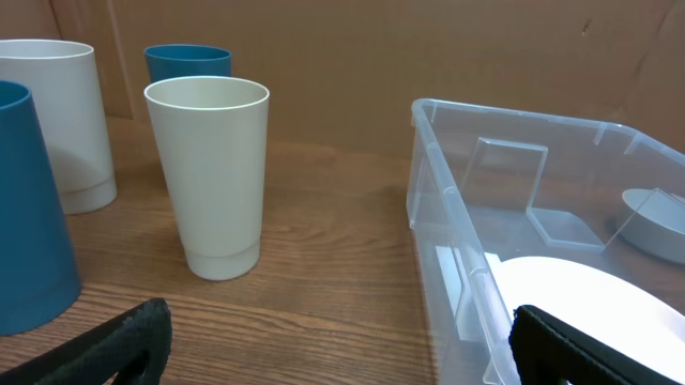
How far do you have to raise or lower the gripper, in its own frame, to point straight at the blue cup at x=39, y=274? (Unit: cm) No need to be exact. down 9 cm
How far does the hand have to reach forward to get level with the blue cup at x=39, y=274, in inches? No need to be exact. 5 in
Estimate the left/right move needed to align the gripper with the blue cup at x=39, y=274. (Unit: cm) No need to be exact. left 22 cm
